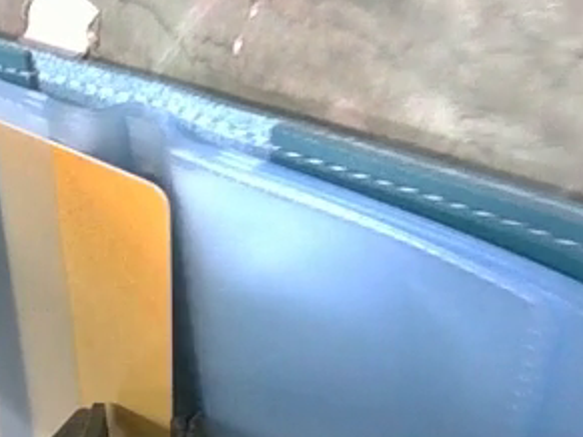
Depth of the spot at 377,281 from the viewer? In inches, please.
4.3 in

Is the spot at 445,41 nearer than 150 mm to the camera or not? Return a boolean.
true

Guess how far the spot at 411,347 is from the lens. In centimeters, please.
11.0 cm

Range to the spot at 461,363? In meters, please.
0.107 m

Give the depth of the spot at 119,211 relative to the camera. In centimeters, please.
12.9 cm

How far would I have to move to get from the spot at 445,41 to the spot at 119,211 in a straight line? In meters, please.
0.055 m

